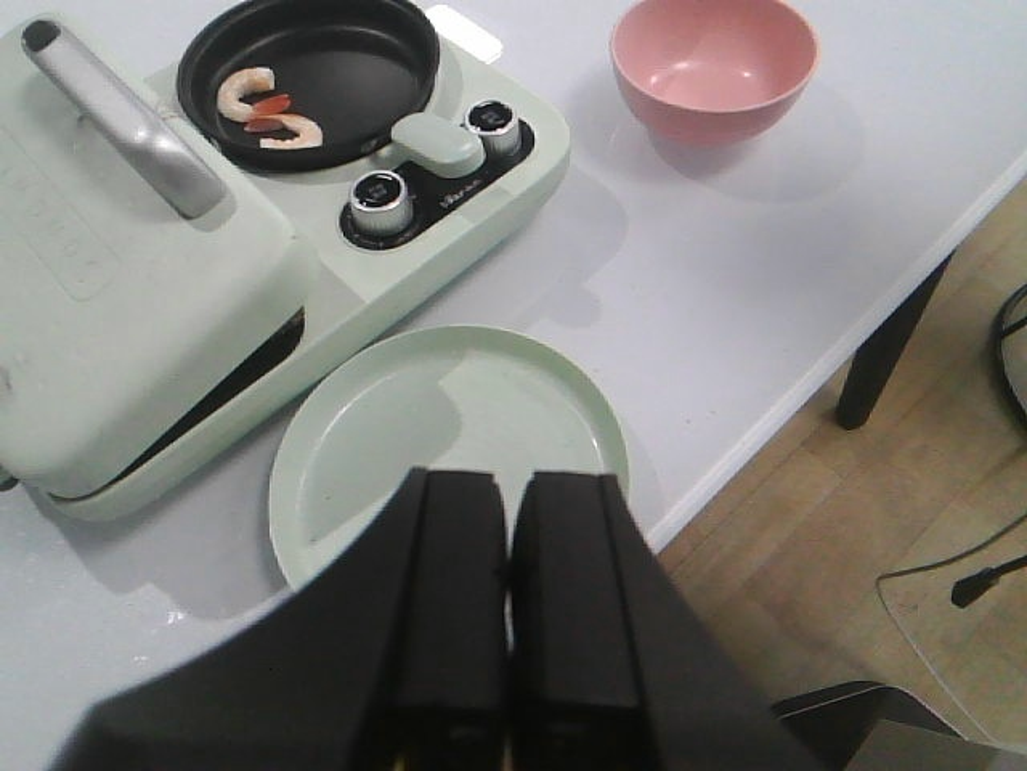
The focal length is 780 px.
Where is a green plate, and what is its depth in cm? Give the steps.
Location: (450, 434)
Endpoints: (270, 480), (603, 396)
Span in the image = √((603 − 270)² + (480 − 396)²) = 343 px
True span ≈ 17.8 cm
Distance from the camera = focal length × true span ÷ span in the image = 780 × 17.8 ÷ 343 = 40.5 cm
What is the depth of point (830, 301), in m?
0.472
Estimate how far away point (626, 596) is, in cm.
8.4
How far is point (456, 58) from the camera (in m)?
0.520
